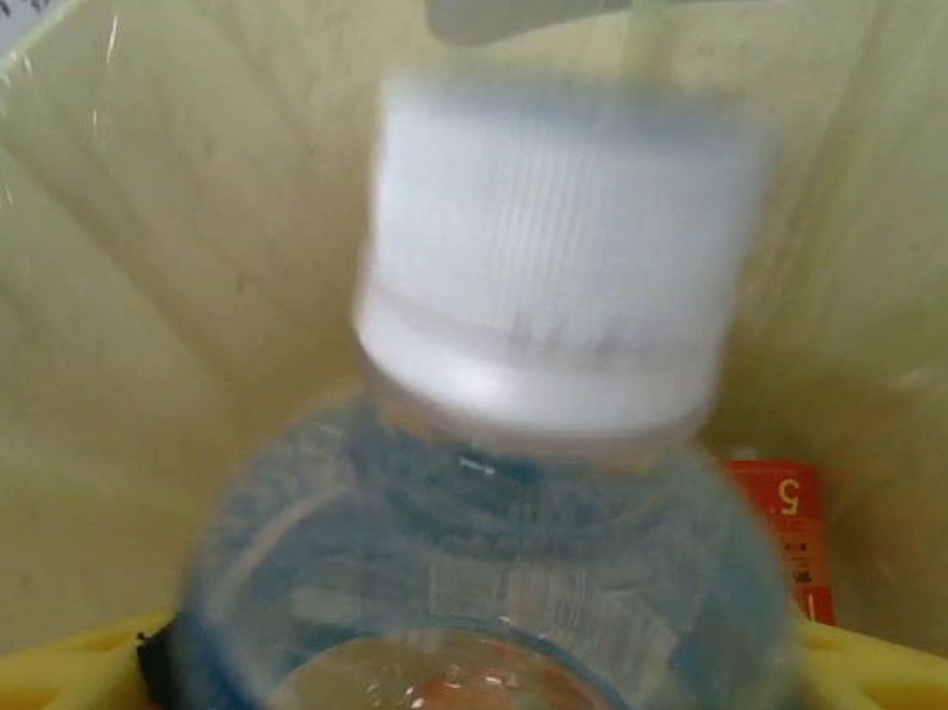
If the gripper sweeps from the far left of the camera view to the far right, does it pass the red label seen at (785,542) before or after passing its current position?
after

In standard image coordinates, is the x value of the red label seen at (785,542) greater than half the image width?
yes

